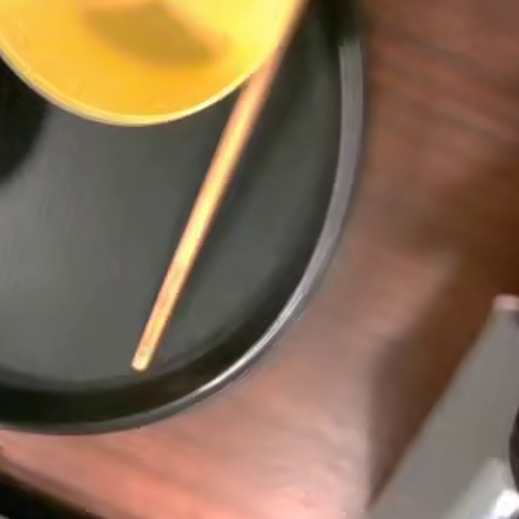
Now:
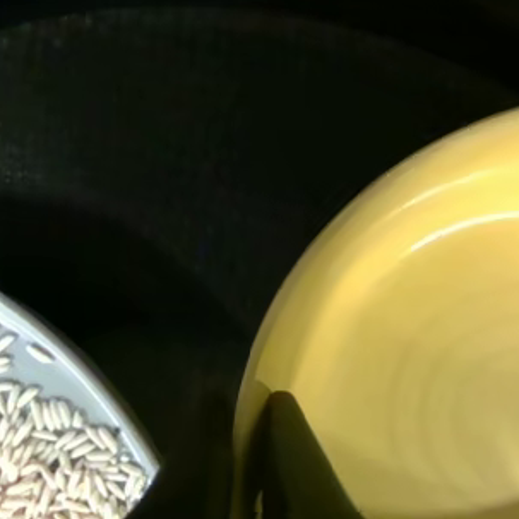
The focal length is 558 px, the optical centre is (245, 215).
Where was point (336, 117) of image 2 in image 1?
out of view
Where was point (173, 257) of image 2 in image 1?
out of view
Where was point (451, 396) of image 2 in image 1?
out of view
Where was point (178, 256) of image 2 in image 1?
out of view
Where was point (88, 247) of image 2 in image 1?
out of view
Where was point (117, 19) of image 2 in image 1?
out of view
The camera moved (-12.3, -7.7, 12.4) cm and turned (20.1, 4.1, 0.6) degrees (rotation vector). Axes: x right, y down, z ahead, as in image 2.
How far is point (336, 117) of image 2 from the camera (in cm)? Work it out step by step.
In image 1: out of view, so can't triangulate
Depth ≈ 12.6 cm
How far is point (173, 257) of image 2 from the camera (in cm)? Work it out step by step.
In image 1: out of view, so can't triangulate
Depth ≈ 13.2 cm
